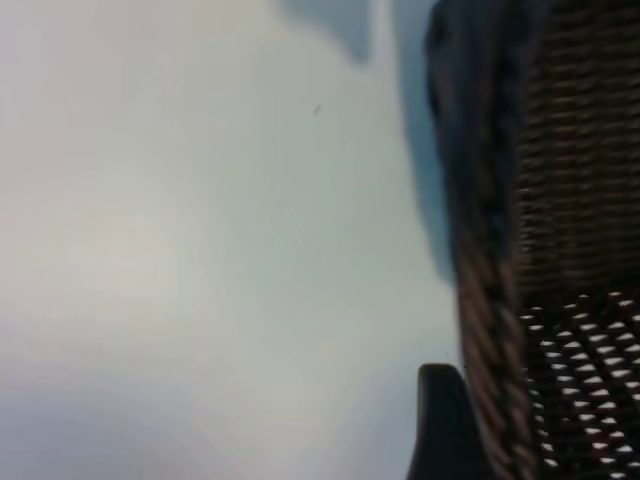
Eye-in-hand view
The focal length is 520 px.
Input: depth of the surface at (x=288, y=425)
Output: 9.4 inches
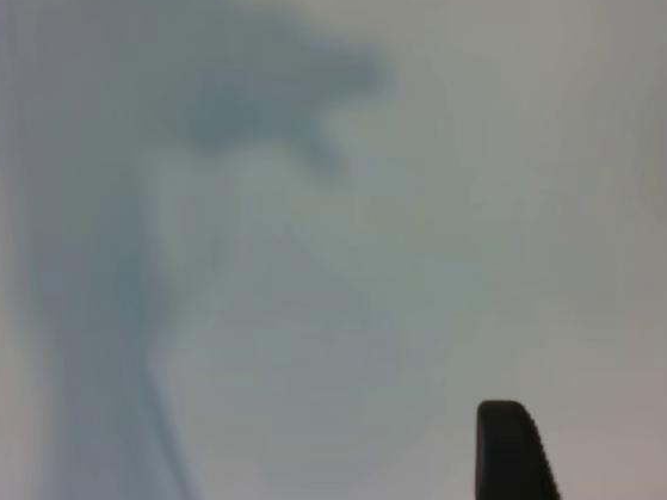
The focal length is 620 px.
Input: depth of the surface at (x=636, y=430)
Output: 13.4 inches
